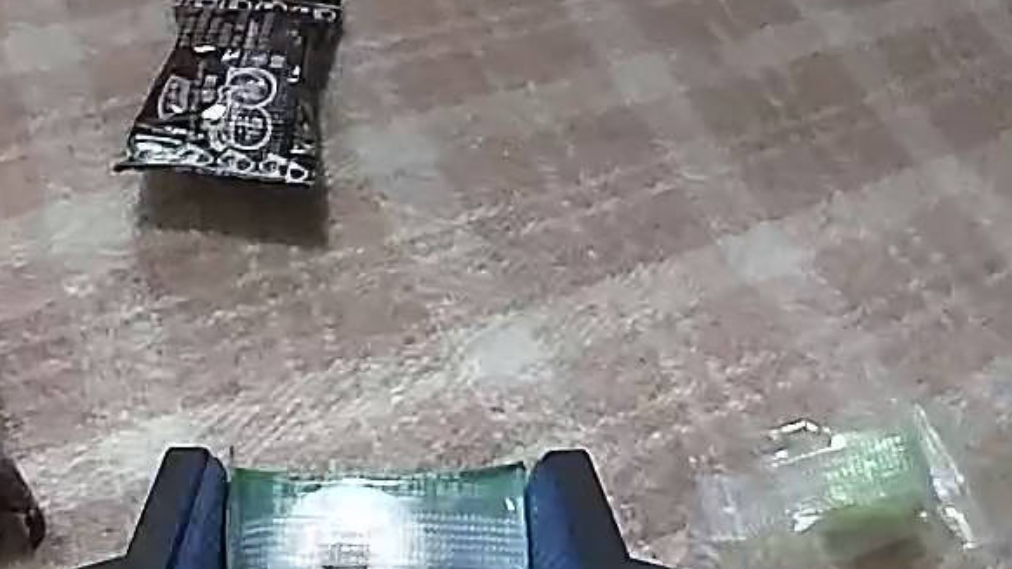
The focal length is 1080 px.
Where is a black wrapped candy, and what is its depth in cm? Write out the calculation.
Location: (239, 108)
Endpoints: (159, 71), (326, 94)
Apparent span = √((326 - 159)² + (94 - 71)²) = 169 px
Actual span ≈ 2.6 cm
Depth = focal length × actual span / apparent span = 1080 × 2.6 / 169 = 16.6 cm
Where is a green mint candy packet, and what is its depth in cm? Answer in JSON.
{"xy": [378, 564], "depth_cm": 12.2}
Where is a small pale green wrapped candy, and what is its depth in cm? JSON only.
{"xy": [852, 486], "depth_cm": 13.2}
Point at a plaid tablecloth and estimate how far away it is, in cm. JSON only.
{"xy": [574, 129], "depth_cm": 17.4}
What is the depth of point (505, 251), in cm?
15.7
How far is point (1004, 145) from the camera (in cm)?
18.2
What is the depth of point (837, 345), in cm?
15.0
